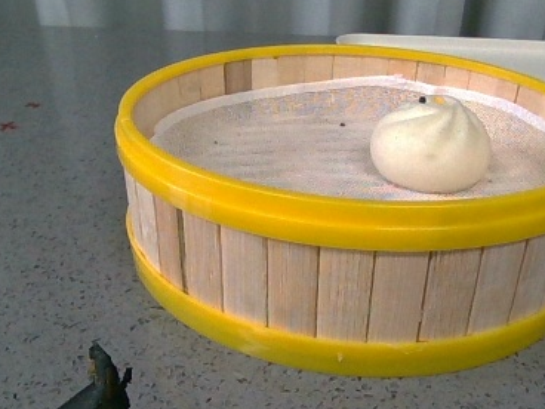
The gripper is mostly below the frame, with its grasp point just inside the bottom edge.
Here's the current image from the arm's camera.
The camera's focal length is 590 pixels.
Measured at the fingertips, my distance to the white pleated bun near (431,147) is 188 millimeters.
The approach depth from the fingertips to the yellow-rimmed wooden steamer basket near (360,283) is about 84 millimeters.
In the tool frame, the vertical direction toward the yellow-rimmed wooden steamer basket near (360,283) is down.
